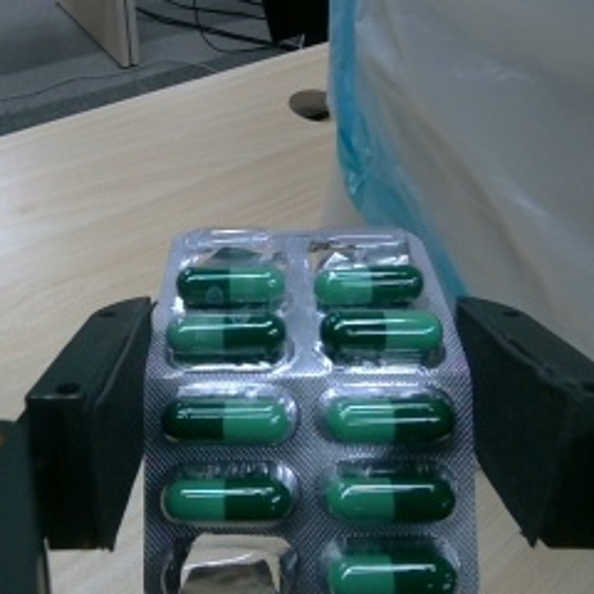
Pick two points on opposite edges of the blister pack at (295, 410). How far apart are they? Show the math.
Real size ≈ 5.2 cm
Opposite edges: (144, 410), (471, 410)
Apparent size = 471 − 144 = 327 px
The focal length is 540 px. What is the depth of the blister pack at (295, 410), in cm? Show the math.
Depth = focal length × real size / apparent size = 540 × 5.2 / 327 = 8.6 cm
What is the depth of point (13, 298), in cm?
30.2
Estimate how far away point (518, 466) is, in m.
0.077
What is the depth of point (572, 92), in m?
0.132
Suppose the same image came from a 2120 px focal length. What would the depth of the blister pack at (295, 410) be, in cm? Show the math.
Depth = focal length × real size / apparent size = 2120 × 5.2 / 327 = 33.7 cm
